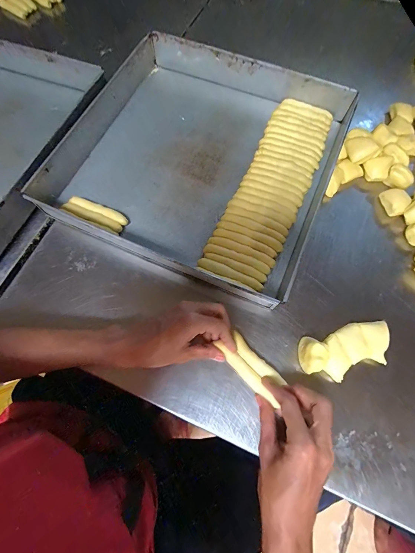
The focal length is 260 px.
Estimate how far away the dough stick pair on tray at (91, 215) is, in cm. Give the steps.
Edge pixels: (68, 200), (125, 226)
Actual span ≈ 10.2 cm
Apparent span = √((125 − 68)² + (226 − 200)²) = 63 px
Depth = focal length × actual span / apparent span = 260 × 10.2 / 63 = 42.1 cm
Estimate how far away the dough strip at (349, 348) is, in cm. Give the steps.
Edge pixels: (299, 365), (389, 339)
Actual span ≈ 12.5 cm
Apparent span = √((389 − 299)² + (365 − 339)²) = 94 px
Depth = focal length × actual span / apparent span = 260 × 12.5 / 94 = 34.6 cm
